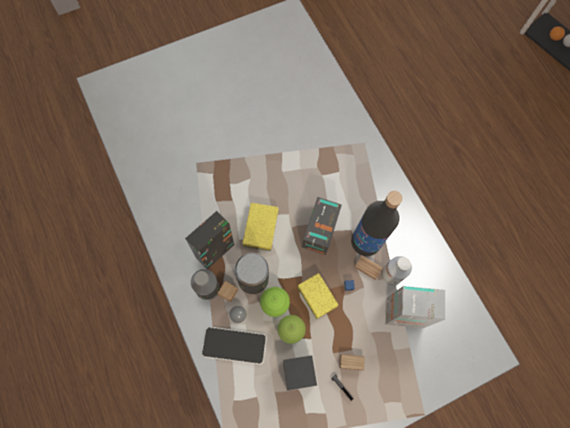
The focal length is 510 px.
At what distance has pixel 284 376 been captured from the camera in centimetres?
114.4

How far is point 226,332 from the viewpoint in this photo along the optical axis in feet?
3.820

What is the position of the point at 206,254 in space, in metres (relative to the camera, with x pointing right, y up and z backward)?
(-0.174, -0.089, -1.118)

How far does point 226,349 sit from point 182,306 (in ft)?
0.484

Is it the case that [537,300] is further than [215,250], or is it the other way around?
[537,300]

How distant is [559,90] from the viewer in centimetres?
231.8

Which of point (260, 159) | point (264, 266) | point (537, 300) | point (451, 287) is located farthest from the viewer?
point (537, 300)

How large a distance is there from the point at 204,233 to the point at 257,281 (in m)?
0.156

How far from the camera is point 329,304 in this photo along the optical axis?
116.8cm

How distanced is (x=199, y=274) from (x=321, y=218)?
0.316 metres

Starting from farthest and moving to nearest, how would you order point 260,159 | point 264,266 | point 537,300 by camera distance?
1. point 537,300
2. point 260,159
3. point 264,266

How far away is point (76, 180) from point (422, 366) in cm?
158.7

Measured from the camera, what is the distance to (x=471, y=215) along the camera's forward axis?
2.105 metres

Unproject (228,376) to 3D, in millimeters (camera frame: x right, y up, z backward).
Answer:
(-127, -365, -1140)

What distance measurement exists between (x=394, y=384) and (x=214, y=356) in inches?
16.28

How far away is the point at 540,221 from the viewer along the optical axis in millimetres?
2105

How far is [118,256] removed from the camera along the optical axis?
2.003 meters

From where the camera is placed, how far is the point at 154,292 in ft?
6.434

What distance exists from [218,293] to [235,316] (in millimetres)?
67

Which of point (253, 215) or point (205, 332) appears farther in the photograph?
point (253, 215)

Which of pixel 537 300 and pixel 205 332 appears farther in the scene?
pixel 537 300

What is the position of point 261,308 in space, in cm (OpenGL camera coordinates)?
(-5.4, -21.4, -115.8)

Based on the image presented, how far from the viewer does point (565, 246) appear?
2072 mm
